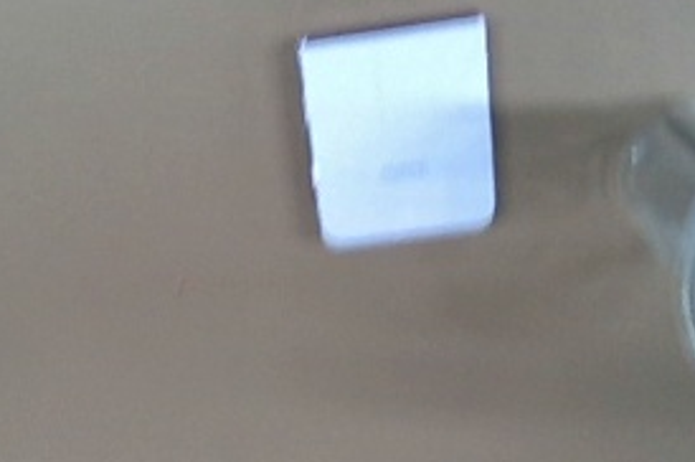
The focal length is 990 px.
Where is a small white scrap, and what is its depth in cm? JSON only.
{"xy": [396, 97], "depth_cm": 39.9}
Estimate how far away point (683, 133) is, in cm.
41.0
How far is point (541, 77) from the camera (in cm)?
40.5
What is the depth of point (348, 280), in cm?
44.3
